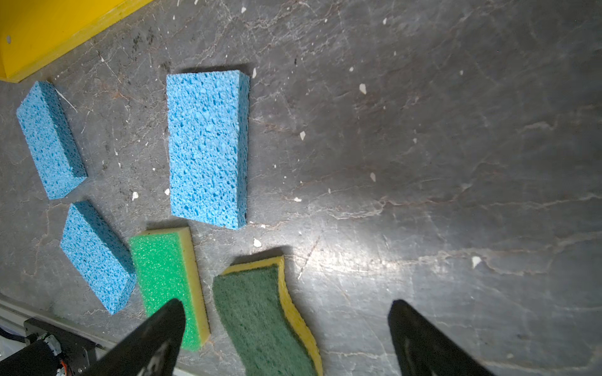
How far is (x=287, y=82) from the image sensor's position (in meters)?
0.161

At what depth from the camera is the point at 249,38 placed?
0.167m

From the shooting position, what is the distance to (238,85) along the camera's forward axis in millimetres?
160

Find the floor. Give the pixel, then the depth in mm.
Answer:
(456, 163), 130 mm

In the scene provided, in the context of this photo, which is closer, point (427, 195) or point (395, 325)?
point (395, 325)

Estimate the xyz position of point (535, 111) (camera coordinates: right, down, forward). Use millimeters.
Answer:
(135, -39, 114)

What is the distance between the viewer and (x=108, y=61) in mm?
225

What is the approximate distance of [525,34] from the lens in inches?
4.39

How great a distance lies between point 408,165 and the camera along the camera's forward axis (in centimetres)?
13.9

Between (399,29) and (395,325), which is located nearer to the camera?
(395,325)

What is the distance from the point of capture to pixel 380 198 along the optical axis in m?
0.149

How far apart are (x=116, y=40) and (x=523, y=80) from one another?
33.3 centimetres

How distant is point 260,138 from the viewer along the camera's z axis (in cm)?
17.6

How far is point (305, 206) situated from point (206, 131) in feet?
0.332

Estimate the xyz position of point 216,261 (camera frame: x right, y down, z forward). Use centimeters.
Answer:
(-7.2, 6.9, 21.2)

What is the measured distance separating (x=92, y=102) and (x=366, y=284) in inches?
13.39

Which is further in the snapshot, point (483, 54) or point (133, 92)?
point (133, 92)

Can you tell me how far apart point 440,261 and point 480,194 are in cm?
4.7
